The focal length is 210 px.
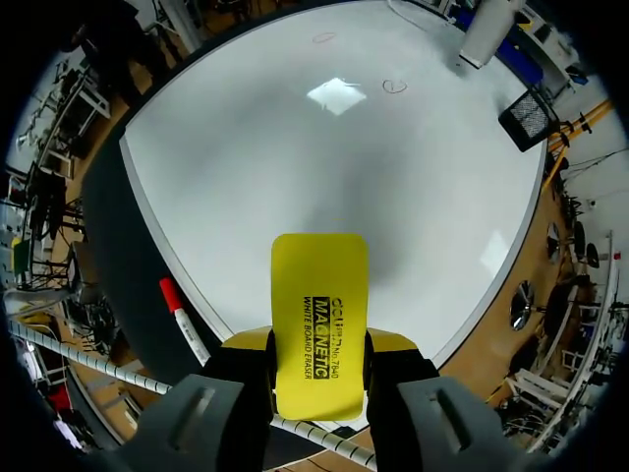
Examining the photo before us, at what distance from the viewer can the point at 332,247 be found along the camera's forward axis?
96 millimetres

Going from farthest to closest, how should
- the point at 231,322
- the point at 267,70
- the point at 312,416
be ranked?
the point at 267,70 > the point at 231,322 > the point at 312,416

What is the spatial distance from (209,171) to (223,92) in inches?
5.04

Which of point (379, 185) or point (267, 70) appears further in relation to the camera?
point (267, 70)

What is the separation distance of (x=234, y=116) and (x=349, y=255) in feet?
0.725

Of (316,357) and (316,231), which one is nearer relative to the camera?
(316,357)

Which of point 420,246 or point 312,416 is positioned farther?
point 420,246

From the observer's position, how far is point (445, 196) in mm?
188

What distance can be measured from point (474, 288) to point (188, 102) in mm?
445

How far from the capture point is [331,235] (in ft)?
0.317

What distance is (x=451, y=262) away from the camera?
18.1 centimetres

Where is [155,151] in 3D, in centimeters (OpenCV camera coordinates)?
(-22.6, -12.3, 19.9)

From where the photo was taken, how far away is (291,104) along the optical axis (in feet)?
0.660

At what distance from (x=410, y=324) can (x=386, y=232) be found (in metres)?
0.093

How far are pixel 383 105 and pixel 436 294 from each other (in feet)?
0.718

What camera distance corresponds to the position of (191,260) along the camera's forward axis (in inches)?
7.19

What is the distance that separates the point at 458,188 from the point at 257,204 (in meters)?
0.216

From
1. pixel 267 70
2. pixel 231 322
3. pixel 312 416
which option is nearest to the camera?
pixel 312 416

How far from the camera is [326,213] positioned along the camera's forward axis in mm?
186

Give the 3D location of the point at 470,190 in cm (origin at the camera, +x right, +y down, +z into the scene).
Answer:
(17.4, -5.8, 18.9)

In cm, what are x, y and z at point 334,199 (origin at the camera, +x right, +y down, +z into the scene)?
(1.4, -3.8, 18.8)

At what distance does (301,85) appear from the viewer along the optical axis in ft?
0.673

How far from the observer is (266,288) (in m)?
0.179
